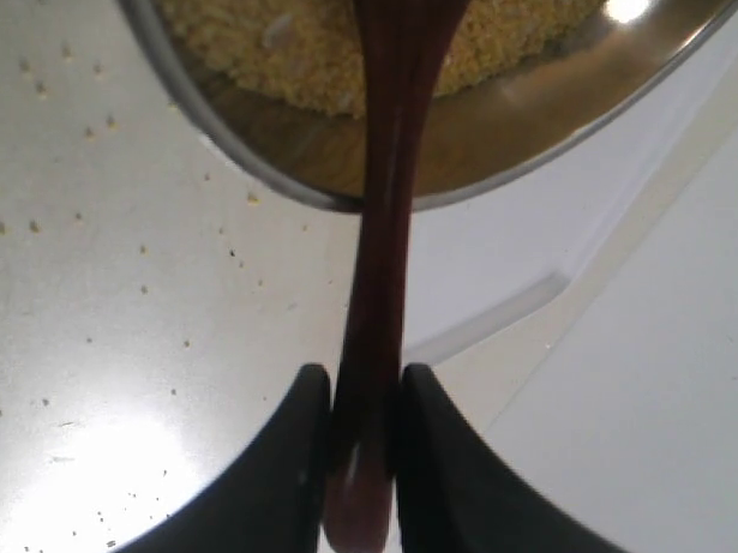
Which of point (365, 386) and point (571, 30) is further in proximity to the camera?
point (571, 30)

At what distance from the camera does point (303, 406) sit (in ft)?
0.319

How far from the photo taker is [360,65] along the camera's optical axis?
0.106 m

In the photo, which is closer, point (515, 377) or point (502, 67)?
point (502, 67)

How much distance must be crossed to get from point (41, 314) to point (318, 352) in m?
0.148

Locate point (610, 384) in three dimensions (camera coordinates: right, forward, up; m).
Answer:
(0.235, 0.585, -0.105)

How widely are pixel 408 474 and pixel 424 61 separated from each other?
0.067 m

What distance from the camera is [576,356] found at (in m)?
0.612

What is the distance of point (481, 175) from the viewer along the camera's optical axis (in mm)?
122

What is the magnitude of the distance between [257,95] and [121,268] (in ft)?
0.335

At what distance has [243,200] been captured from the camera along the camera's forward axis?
0.603 ft

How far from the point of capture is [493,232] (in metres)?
0.311

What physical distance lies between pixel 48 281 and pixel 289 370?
150 millimetres

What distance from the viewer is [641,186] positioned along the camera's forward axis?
1.189ft

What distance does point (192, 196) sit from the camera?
6.70 inches

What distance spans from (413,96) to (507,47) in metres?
0.041

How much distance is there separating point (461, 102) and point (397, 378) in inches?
2.44

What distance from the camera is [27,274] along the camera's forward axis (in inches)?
6.22

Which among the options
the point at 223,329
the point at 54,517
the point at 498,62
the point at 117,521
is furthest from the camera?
the point at 117,521

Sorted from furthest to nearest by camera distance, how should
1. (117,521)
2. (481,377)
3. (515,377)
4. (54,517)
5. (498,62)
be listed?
(515,377)
(481,377)
(117,521)
(54,517)
(498,62)

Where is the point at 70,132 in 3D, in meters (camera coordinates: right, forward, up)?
(-0.068, 0.134, 0.033)

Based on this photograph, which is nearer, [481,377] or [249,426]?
[249,426]

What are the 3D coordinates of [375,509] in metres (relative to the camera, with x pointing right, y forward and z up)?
(0.001, 0.113, -0.043)
